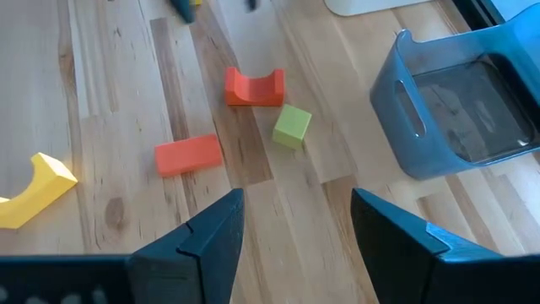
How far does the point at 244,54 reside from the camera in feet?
1.070

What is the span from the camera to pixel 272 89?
28.6 cm

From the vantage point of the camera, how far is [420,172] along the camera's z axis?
275 mm

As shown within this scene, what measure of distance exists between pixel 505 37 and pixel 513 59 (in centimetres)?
3.0

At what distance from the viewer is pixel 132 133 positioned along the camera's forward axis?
0.281 m

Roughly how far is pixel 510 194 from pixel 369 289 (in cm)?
19.4

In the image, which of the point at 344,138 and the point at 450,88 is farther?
the point at 450,88

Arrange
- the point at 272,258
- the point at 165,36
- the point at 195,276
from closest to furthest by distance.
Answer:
the point at 195,276, the point at 272,258, the point at 165,36

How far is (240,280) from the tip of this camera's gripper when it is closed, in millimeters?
172

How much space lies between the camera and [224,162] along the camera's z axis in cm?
28.0

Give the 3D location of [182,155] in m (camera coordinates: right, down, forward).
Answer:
(-0.089, 0.003, 0.263)

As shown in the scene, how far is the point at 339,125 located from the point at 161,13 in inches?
10.10

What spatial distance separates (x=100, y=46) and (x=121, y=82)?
5.7 cm

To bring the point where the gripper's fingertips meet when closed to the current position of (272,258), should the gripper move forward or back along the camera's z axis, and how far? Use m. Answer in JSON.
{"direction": "forward", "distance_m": 0.144}

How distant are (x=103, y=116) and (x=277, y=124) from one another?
183 millimetres

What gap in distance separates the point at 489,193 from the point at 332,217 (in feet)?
0.585

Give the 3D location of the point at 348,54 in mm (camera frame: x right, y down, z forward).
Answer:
(90, -122, 340)

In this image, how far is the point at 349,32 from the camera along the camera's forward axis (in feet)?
1.157

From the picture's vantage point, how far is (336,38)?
34.7cm

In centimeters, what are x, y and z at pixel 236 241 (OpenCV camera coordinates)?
(-1.3, 2.9, 8.9)

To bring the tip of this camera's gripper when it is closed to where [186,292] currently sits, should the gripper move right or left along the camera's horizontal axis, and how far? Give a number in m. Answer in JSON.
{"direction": "left", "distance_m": 0.028}

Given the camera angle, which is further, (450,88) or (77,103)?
(450,88)

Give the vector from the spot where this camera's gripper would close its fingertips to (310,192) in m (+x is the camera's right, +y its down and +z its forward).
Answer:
(0.025, 0.022, 0.169)

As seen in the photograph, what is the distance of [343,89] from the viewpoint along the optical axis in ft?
1.060

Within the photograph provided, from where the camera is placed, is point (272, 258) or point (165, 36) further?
point (165, 36)

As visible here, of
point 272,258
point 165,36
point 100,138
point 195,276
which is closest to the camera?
point 195,276

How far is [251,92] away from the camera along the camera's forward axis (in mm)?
295
